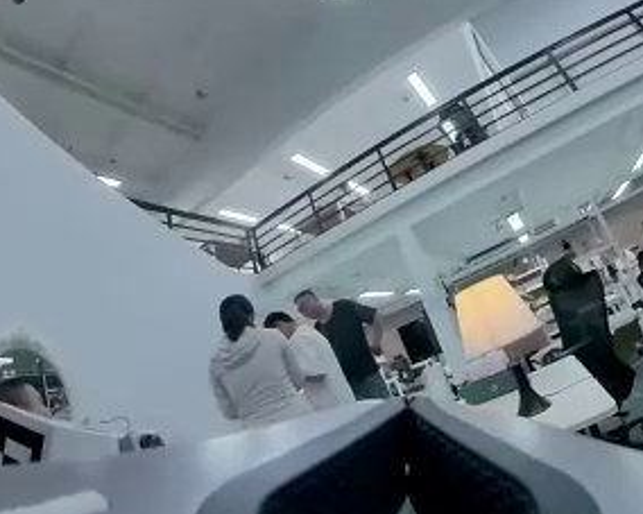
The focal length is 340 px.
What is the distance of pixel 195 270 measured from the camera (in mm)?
2674

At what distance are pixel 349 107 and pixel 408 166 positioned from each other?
248.7 centimetres

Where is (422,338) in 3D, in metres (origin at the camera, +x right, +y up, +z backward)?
(1.600, -1.364, -5.392)

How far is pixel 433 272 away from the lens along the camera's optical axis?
370.4 cm

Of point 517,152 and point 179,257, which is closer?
point 179,257

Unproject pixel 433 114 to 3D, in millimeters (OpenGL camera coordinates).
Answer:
(1387, 1860, -4027)

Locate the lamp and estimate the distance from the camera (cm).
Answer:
(494, 320), 71.9 cm

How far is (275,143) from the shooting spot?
5.573m

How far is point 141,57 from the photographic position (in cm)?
472.2

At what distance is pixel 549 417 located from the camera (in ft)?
2.043

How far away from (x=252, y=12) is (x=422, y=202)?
3746mm

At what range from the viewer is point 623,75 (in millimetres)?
2409

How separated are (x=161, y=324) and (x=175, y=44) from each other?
447.4cm

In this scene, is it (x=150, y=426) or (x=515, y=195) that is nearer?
(x=150, y=426)

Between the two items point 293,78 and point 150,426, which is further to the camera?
point 293,78

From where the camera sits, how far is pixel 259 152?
5.743 meters

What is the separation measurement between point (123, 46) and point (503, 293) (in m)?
5.965

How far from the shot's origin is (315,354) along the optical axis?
76.62 inches
